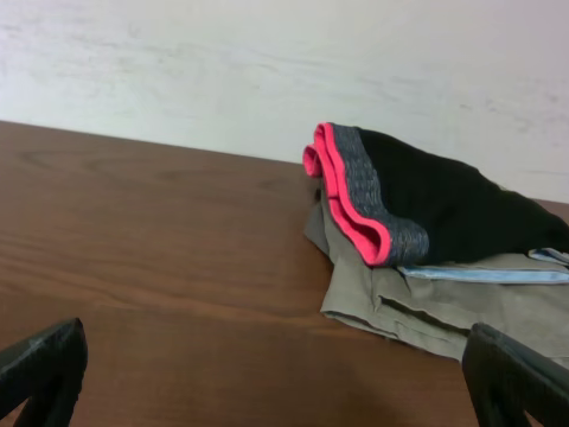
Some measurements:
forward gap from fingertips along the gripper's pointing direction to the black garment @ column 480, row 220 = 10.6 inches
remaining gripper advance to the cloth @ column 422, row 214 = 10.4 inches
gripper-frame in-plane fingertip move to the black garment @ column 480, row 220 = 7.9 inches right; 3.6 inches down
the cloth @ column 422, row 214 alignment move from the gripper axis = 5.5 inches right; 3.3 inches down
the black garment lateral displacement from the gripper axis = 7.9 inches right
